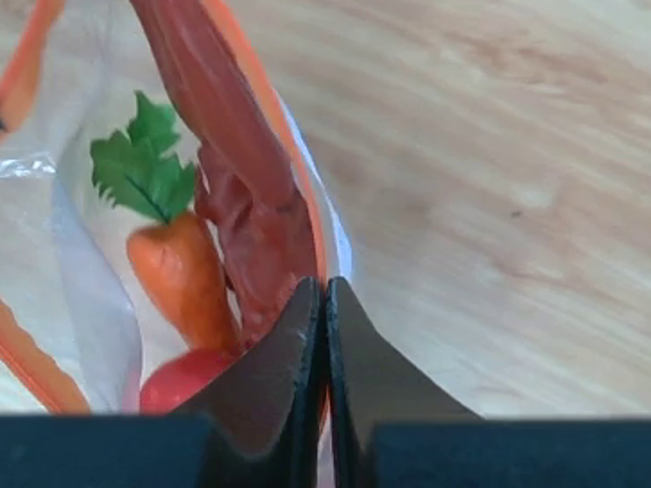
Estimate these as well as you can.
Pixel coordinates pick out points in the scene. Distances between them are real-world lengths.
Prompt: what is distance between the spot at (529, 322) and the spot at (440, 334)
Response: 5.1 centimeters

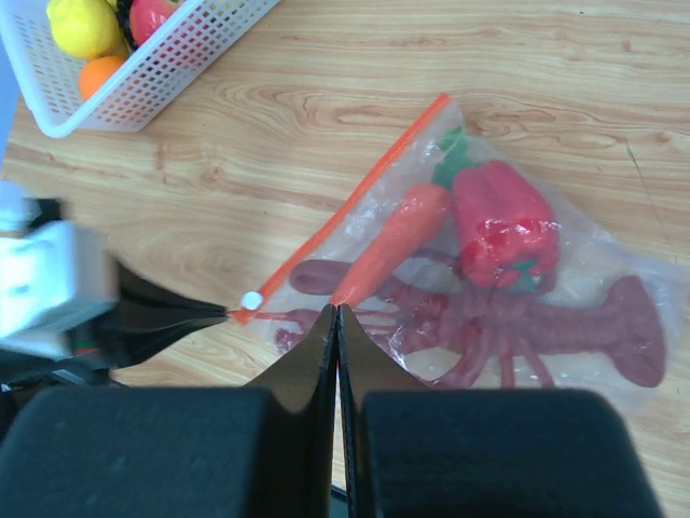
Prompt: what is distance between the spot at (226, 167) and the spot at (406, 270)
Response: 25.9 centimeters

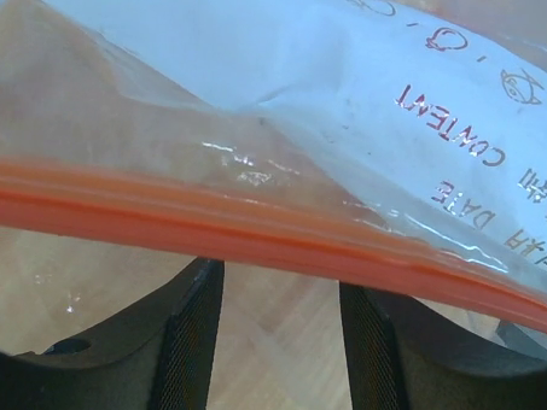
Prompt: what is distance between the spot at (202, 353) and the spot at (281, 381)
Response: 11.5 centimeters

